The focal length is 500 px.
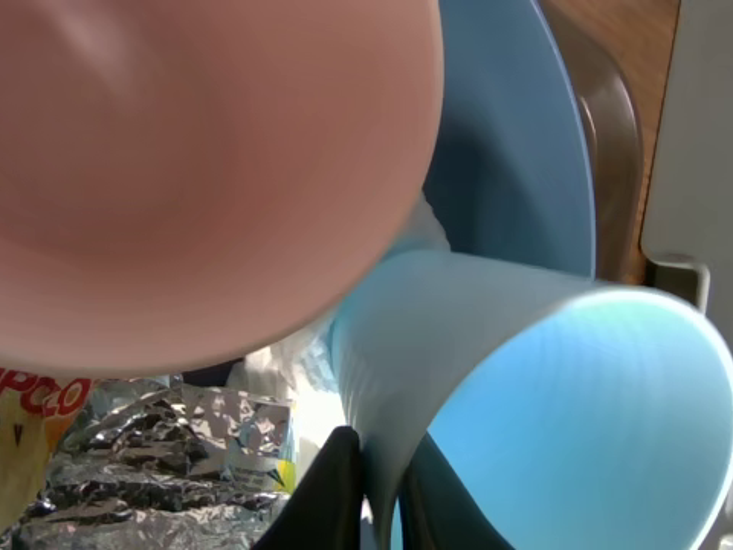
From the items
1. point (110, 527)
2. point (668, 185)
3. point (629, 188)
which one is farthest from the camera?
point (668, 185)

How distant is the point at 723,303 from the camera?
0.222 m

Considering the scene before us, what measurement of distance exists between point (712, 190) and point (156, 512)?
0.264 meters

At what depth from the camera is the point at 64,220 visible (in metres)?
0.103

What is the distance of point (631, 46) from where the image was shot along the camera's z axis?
24.2 cm

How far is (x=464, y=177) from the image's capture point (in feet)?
0.545

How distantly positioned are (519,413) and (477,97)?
0.310ft

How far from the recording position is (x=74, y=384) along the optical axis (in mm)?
97

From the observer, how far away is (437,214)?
0.574 ft

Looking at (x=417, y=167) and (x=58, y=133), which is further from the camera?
(x=58, y=133)

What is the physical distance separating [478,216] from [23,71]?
0.426 ft

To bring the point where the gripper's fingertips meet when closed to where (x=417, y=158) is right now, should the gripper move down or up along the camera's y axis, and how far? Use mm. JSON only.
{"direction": "up", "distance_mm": 50}

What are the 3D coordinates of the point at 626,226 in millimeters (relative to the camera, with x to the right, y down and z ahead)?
(122, -23, 228)

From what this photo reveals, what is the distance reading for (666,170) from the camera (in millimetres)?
253

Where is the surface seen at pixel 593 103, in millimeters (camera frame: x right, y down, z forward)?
(102, -78, 220)

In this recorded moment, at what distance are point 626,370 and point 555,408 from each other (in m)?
0.023

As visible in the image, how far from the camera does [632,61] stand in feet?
0.800

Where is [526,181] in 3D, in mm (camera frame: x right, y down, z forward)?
(51, -30, 157)

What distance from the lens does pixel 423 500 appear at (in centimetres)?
6.5

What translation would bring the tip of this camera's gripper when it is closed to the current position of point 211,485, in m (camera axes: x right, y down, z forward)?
(-0.037, 0.015, 0.019)

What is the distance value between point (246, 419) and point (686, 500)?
0.102m

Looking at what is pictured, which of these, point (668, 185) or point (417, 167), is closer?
point (417, 167)

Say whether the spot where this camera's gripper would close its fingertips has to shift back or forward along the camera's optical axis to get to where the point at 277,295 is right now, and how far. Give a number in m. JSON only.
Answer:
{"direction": "back", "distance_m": 0.029}

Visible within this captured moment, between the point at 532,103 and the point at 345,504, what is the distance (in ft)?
0.414

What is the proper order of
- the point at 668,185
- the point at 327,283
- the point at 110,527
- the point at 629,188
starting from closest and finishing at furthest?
1. the point at 327,283
2. the point at 110,527
3. the point at 629,188
4. the point at 668,185

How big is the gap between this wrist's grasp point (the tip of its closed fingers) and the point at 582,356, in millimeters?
61

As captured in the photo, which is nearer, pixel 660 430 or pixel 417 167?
pixel 417 167
